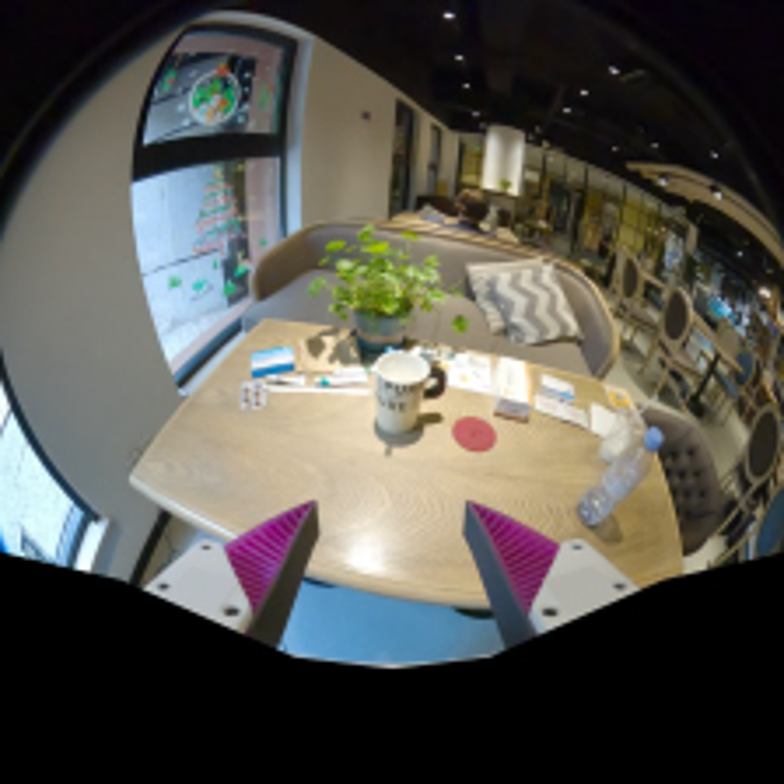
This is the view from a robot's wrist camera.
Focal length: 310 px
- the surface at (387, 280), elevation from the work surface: 20 cm
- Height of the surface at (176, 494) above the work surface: 0 cm
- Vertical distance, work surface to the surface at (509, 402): 4 cm
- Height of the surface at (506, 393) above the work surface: 5 cm
